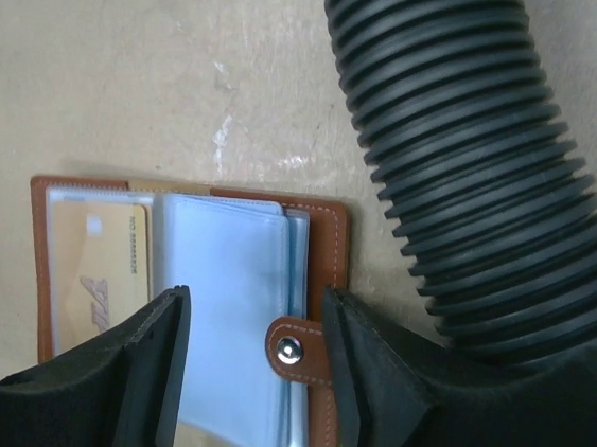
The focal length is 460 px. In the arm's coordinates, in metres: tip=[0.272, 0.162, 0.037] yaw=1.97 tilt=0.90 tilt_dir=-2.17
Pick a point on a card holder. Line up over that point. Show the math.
Card holder: pixel (325, 213)
Going straight down, the gripper lands at: (278, 272)
Offset right in the image ≈ 0.013 m
Offset up in the image ≈ 0.021 m
Image right, in the arm's axes = (cos(yaw), sin(yaw)) = (cos(1.97), sin(1.97)) = (-0.389, 0.921)
Image up, in the arm's axes = (-sin(yaw), cos(yaw)) = (-0.921, -0.389)
Move = offset right * image right + offset up * image up = 0.013 * (-0.389, 0.921) + 0.021 * (-0.921, -0.389) = (-0.024, 0.004) m
Goal = tip + move = (0.272, 0.162) + (-0.024, 0.004) = (0.248, 0.166) m
Length of the move = sqrt((-0.024)^2 + 0.004^2) = 0.024 m
Already lined up (within 0.02 m)? 0.024 >= 0.02, so no
